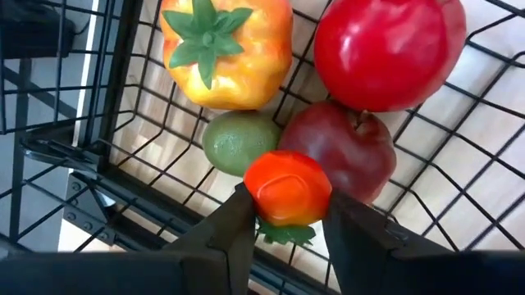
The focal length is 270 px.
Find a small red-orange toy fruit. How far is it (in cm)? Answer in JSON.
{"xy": [287, 188], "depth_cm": 8.9}
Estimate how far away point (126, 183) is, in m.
0.247
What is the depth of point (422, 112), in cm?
17.9
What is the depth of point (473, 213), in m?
0.194
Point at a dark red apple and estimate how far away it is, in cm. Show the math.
Location: (349, 156)
Opposite edges: (298, 114), (391, 176)
Apparent size = √((391 - 298)² + (176 - 114)²) = 112 px
Actual size ≈ 6.3 cm
Depth = focal length × actual size / apparent size = 270 × 6.3 / 112 = 15.2 cm
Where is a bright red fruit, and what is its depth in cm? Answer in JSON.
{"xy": [385, 49], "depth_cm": 11.4}
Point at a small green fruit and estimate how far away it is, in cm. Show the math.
Location: (239, 142)
Opposite edges: (210, 162), (266, 114)
Apparent size = √((266 - 210)² + (162 - 114)²) = 74 px
Actual size ≈ 5.0 cm
Depth = focal length × actual size / apparent size = 270 × 5.0 / 74 = 18.2 cm
